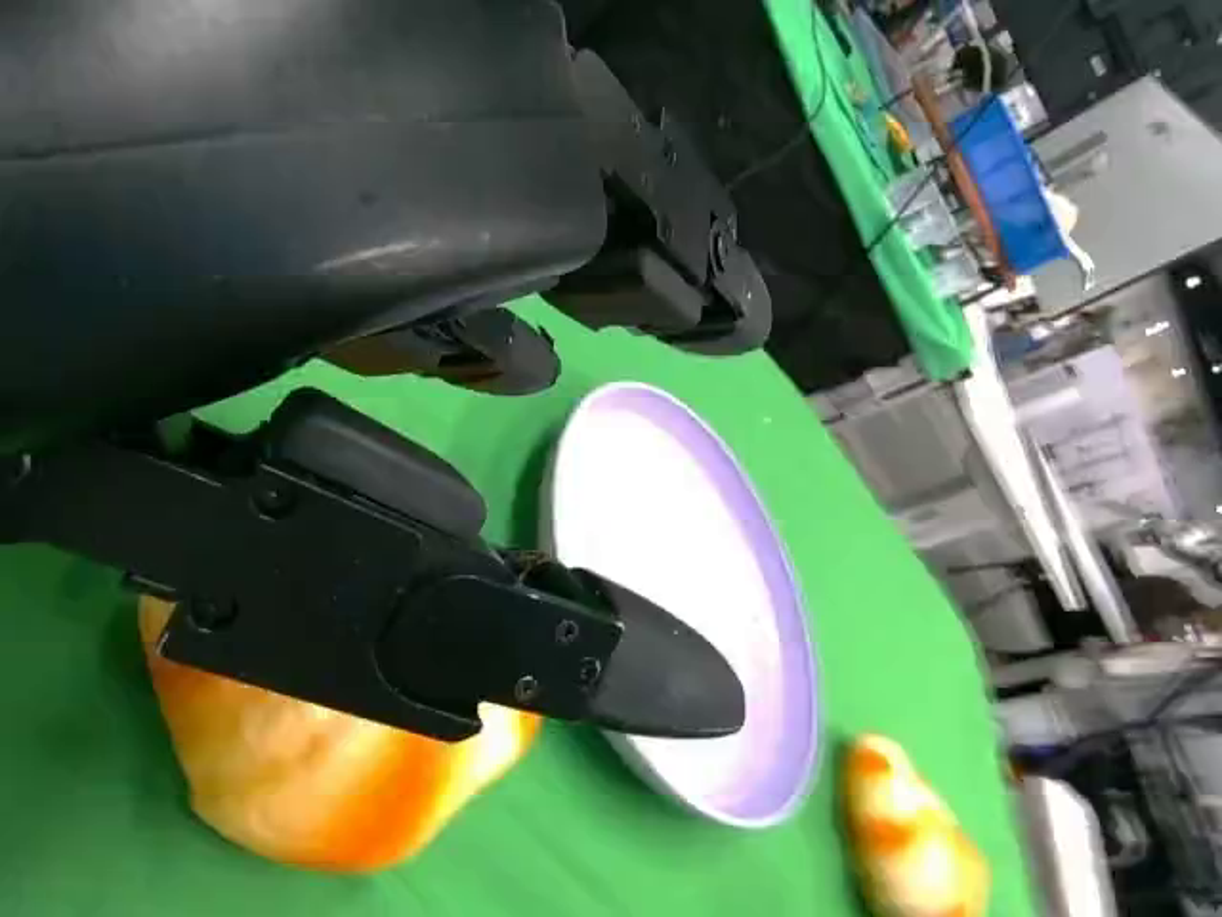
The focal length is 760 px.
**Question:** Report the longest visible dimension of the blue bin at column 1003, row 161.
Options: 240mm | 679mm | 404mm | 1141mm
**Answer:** 240mm

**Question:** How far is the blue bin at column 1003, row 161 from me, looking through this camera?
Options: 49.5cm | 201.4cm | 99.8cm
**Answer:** 99.8cm

